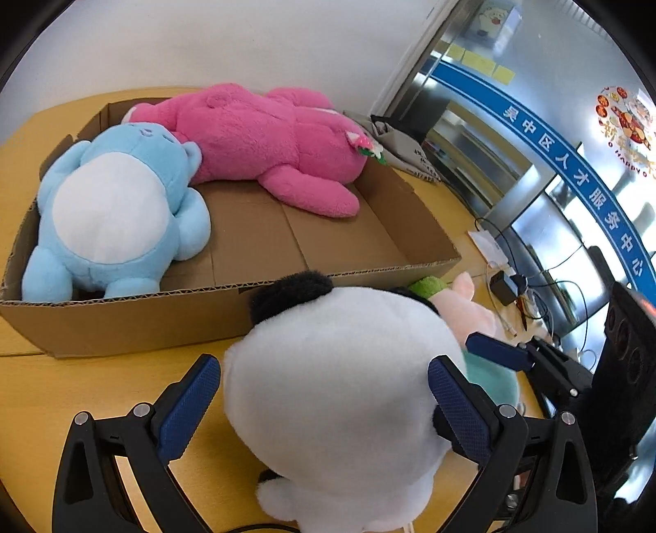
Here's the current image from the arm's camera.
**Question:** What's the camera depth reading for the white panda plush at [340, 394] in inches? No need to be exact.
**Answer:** ~4 in.

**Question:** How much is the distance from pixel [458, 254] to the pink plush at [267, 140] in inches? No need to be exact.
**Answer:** ~11 in.

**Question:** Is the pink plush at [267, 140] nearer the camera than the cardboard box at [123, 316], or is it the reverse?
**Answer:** The cardboard box.

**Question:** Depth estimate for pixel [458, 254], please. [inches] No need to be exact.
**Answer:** ~11 in.

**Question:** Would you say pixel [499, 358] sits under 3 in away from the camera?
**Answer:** No.

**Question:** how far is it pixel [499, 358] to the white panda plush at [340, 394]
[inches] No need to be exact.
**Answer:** ~5 in.

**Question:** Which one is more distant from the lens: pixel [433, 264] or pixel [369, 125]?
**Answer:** Pixel [369, 125].

